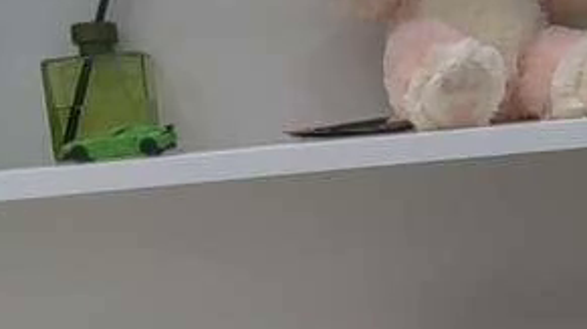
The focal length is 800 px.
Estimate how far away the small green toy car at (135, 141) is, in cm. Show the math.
Real span: about 7.6 cm
Opposite edges: (64, 148), (177, 137)
Span in pixels = sqrt((177 - 64)^2 + (148 - 137)^2) = 114 px
Distance from the camera = focal length * real span / span in pixels = 800 * 7.6 / 114 = 53.3 cm
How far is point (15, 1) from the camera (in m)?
0.71
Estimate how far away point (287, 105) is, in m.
0.73
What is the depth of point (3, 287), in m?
0.75
